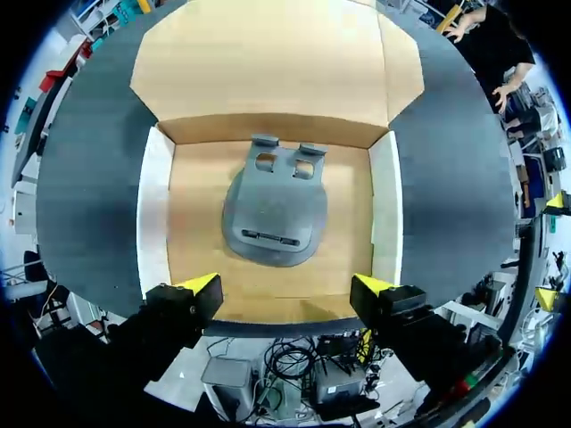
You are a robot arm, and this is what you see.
- Is the stand at pixel (274, 214) more distant from the camera than 10 centimeters?
A. Yes
B. No
- A. Yes
- Estimate the distance between the camera and the box at pixel (153, 214).
A. 8 centimeters
B. 13 centimeters
- B. 13 centimeters
- How far away does the surface at (291, 222) sit from the point where this was shot?
A. 22 centimeters
B. 13 centimeters
- B. 13 centimeters
- Who's closer to the camera, the surface at (286, 114) or the surface at (210, 292)?
A. the surface at (210, 292)
B. the surface at (286, 114)
- A. the surface at (210, 292)
- Any idea how far the box at pixel (153, 214) is from the stand at pixel (274, 214)?
A. 7 centimeters
B. 16 centimeters
C. 11 centimeters
- C. 11 centimeters
- Out of the surface at (234, 116) and the surface at (194, 271), which one is the farther away?
A. the surface at (234, 116)
B. the surface at (194, 271)
- B. the surface at (194, 271)
